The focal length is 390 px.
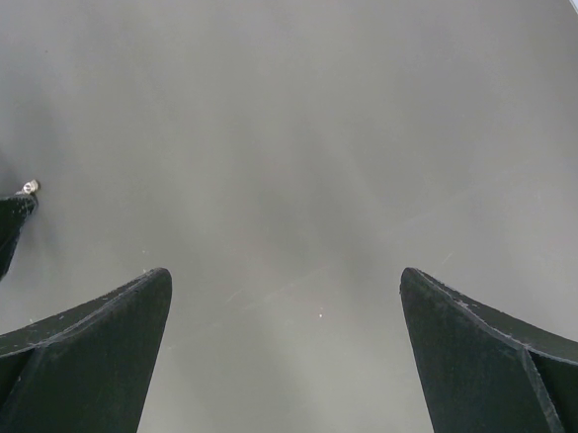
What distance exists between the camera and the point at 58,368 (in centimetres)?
8.0

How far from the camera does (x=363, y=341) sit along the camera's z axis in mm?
270

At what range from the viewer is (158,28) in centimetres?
29.1

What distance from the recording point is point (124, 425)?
0.361 ft

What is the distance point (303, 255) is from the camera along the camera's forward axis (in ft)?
0.91

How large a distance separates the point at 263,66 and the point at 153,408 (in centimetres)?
27.1

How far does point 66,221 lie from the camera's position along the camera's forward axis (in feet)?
1.00

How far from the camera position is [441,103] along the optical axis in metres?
0.26

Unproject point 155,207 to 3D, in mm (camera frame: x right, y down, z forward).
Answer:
(-101, -7, 294)

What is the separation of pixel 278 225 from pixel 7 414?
0.715 ft

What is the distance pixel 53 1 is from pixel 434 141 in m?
0.31

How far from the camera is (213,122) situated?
0.935 feet

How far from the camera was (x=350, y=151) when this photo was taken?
0.27m

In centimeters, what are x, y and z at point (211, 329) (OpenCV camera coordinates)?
(-5.8, 8.5, 28.8)

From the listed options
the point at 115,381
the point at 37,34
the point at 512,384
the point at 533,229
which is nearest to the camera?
the point at 512,384

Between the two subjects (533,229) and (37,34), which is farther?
(37,34)

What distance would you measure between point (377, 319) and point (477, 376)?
0.615 ft

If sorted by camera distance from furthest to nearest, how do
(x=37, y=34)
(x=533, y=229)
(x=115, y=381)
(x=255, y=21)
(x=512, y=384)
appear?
(x=37, y=34) > (x=255, y=21) > (x=533, y=229) > (x=115, y=381) > (x=512, y=384)

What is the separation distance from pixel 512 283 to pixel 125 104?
1.001ft

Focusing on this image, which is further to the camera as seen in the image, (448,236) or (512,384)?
(448,236)

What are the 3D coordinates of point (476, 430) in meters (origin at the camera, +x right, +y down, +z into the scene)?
(0.043, 0.049, 0.086)

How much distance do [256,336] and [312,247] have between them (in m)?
0.08

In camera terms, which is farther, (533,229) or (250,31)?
(250,31)
